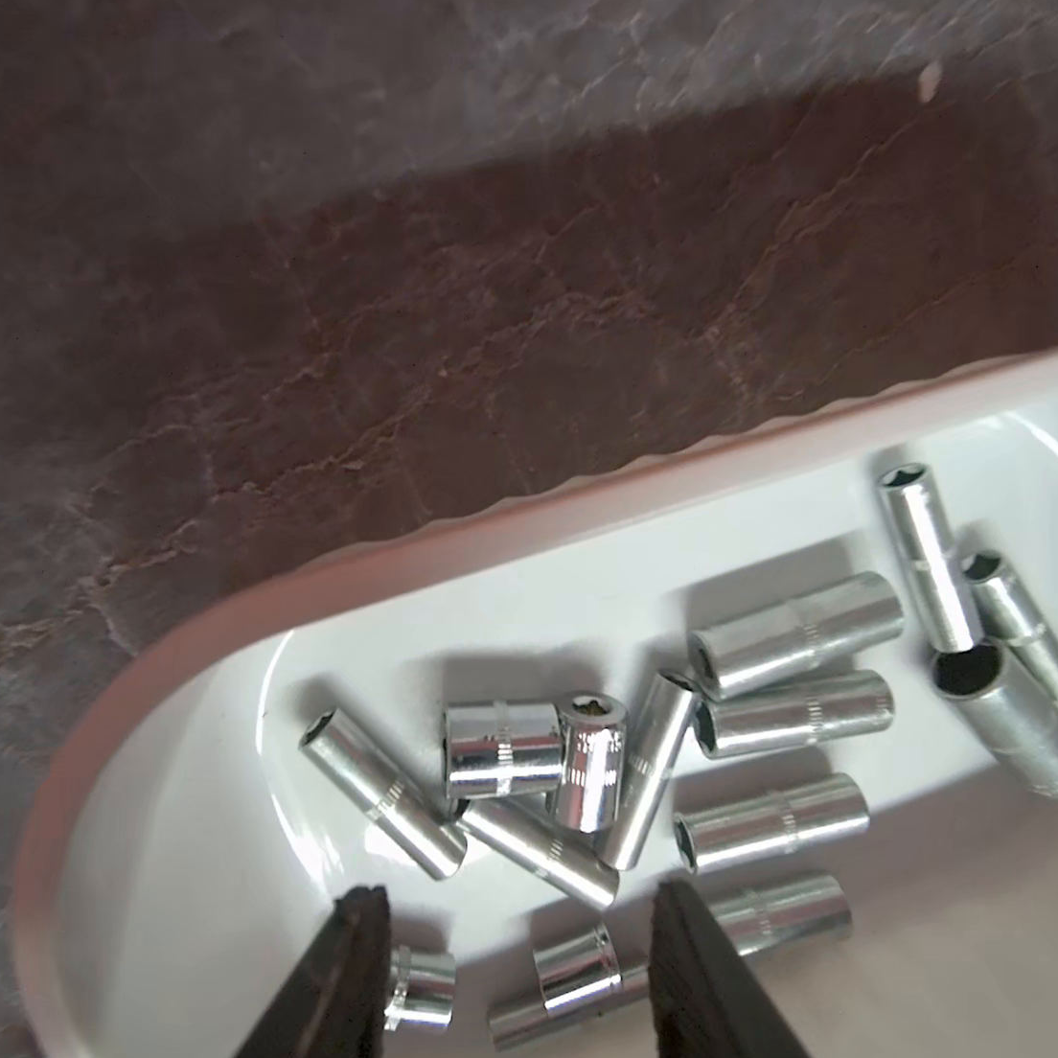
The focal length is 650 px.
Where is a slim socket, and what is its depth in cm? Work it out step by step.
Pixel: (336, 740)
Opposite edges: (314, 721), (458, 868)
Size in the image = sqrt((458 - 314)^2 + (868 - 721)^2) = 206 px
True size: about 4.9 cm
Distance from the camera = focal length * true size / size in the image = 650 * 4.9 / 206 = 15.5 cm
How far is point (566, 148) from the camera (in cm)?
13.4
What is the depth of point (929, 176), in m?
0.147
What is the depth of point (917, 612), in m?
0.170
